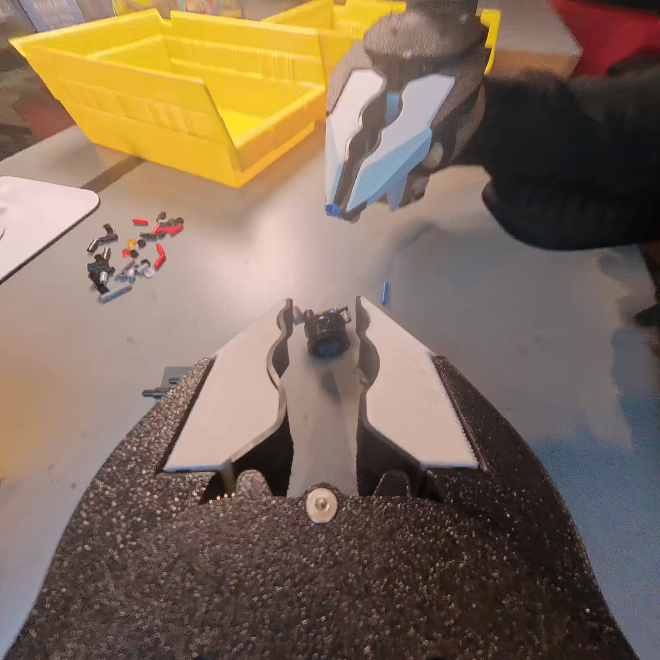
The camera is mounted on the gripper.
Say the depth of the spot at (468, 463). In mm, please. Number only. 64
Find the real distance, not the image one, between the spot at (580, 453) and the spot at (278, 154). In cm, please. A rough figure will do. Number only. 43
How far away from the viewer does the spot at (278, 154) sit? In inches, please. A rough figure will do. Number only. 15
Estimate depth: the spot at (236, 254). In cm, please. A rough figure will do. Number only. 27
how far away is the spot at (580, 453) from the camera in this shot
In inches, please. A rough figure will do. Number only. 7
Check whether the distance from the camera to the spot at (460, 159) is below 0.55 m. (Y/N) Y
